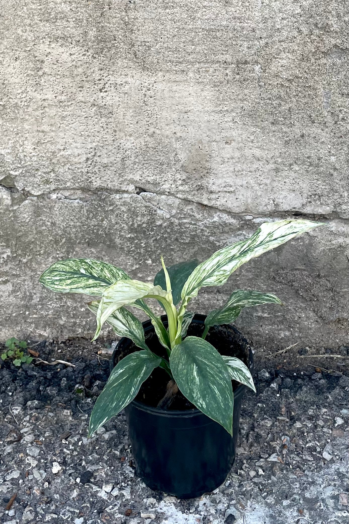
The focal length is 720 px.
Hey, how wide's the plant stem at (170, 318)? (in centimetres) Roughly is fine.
Just about 1 cm.
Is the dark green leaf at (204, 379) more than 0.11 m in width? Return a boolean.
false
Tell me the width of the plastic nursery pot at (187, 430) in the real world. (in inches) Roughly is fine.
About 5 in, judging by the image.
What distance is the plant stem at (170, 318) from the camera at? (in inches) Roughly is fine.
The depth is 32 in.
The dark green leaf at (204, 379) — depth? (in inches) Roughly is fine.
Roughly 29 in.
